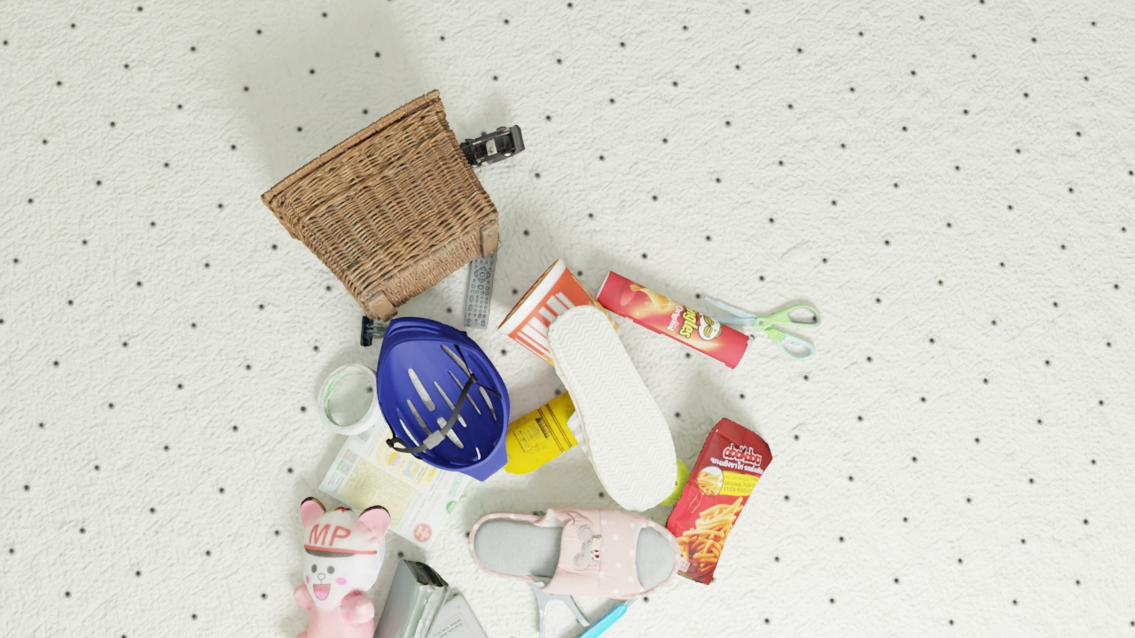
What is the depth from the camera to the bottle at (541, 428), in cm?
106.9
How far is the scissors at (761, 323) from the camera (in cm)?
112.3
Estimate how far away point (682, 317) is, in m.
1.07
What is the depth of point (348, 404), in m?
1.06
